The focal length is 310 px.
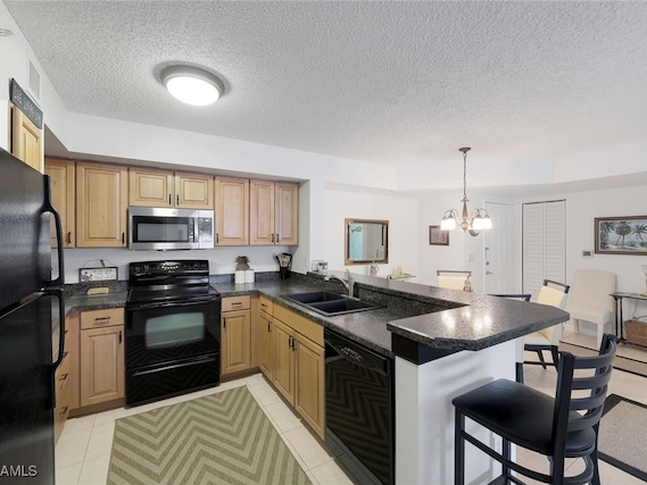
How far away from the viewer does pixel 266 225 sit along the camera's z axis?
3575mm

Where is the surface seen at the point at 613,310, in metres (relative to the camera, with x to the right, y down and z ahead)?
(3.88, 0.91, 4.18)

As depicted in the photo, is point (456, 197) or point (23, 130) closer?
point (23, 130)

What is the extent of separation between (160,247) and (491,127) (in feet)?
10.9

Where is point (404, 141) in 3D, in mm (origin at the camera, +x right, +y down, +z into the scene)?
(851, -1069, 3291)

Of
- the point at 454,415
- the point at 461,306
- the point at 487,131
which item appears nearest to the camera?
the point at 454,415

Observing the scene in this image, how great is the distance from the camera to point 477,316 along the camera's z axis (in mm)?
1580

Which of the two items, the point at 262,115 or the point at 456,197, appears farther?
the point at 456,197

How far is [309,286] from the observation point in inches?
133

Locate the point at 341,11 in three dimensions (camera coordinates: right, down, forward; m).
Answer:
(0.08, -1.06, 1.43)

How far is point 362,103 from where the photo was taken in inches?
94.3

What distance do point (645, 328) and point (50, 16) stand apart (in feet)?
19.9

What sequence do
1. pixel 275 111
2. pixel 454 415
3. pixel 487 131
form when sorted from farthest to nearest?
pixel 487 131 > pixel 275 111 > pixel 454 415

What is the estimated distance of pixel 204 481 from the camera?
72.3 inches

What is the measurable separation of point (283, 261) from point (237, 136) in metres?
1.55

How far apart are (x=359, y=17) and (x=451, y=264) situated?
4068mm

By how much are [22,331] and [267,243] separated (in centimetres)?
258

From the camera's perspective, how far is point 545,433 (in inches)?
46.4

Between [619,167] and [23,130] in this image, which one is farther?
[619,167]

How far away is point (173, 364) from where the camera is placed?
2.72 meters

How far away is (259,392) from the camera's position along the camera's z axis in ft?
9.33

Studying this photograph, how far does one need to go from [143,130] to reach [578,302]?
579cm

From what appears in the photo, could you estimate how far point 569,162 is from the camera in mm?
3837
